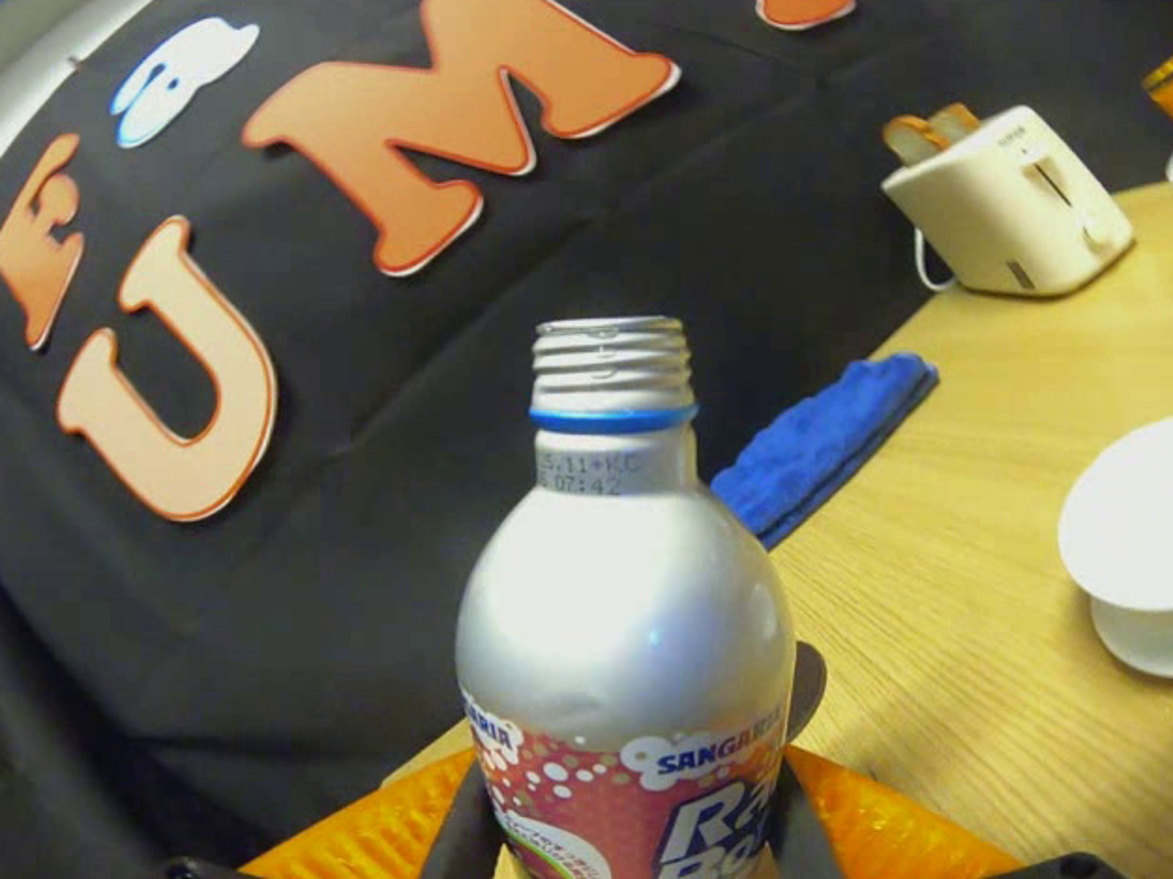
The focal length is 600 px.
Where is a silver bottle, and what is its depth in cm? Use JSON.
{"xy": [624, 634], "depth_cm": 8.5}
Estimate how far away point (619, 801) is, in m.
0.09
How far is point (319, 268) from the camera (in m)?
0.45
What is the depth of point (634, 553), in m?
0.09
